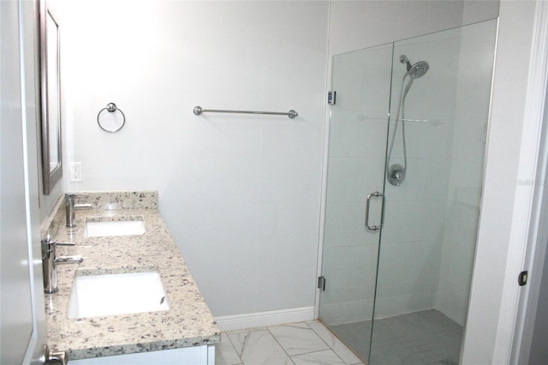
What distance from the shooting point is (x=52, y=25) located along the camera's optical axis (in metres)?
2.05

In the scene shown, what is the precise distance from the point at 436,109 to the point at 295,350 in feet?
5.50

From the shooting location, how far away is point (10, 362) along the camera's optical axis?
57 cm

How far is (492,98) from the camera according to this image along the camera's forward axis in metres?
1.74

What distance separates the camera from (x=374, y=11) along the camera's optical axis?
301 centimetres

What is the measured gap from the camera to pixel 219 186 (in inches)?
111

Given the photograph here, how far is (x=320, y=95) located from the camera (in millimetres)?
2984

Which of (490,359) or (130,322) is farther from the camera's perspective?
(490,359)

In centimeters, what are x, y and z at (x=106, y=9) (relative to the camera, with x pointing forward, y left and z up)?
(244, 94, 96)

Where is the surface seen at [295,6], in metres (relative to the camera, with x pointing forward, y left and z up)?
(2.85, -0.14, 1.15)

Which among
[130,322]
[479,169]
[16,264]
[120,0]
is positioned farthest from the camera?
[120,0]

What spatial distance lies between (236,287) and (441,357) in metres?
1.34

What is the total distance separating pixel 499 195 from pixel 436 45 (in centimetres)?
105

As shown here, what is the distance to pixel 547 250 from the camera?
174 centimetres

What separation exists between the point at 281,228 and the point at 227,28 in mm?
1355

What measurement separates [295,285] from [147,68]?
1.77 meters

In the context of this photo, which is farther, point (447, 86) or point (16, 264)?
point (447, 86)

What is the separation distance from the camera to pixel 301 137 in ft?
9.77

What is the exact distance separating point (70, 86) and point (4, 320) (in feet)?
7.06

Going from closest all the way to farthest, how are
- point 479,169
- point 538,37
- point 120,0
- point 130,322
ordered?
point 130,322 < point 538,37 < point 479,169 < point 120,0

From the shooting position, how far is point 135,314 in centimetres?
127

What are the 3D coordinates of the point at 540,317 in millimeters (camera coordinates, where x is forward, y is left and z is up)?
(1740, -1063, -537)

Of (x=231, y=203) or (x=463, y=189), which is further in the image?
(x=231, y=203)
